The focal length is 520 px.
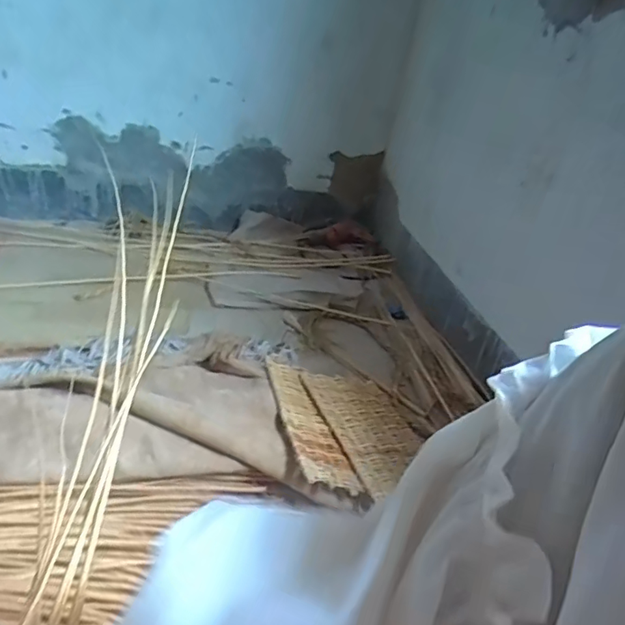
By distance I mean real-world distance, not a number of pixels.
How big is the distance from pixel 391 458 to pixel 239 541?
2.784ft

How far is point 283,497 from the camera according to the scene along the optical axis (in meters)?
1.029

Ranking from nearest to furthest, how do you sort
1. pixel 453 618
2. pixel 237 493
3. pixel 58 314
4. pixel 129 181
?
pixel 453 618 < pixel 237 493 < pixel 58 314 < pixel 129 181

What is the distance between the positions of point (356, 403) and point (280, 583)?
98.2cm

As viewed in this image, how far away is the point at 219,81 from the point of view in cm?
192.8

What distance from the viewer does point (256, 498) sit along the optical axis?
1.011m

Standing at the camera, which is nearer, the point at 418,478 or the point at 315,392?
the point at 418,478

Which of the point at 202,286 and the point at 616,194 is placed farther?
the point at 202,286

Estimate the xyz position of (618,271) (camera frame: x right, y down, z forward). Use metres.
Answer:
(0.564, -0.075, 0.955)

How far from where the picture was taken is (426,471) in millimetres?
294

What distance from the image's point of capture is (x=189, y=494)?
0.971 metres

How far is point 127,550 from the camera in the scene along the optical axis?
0.878 m

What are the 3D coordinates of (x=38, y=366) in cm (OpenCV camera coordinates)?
(-62.4, 12.4, 118.0)

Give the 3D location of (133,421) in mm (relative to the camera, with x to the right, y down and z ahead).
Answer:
(-350, 213, 1011)

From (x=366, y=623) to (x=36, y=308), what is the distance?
5.340ft

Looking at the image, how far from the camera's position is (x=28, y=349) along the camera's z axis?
1.315 metres

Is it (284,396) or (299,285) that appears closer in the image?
(284,396)

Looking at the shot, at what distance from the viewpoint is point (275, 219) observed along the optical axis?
226.0 centimetres

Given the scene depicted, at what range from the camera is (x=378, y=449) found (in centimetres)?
111.1

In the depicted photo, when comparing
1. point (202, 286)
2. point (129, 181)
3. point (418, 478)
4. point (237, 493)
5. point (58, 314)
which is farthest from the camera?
point (129, 181)

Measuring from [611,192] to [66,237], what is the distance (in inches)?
69.97

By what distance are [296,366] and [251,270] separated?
0.682 metres

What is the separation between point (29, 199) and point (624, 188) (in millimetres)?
2044
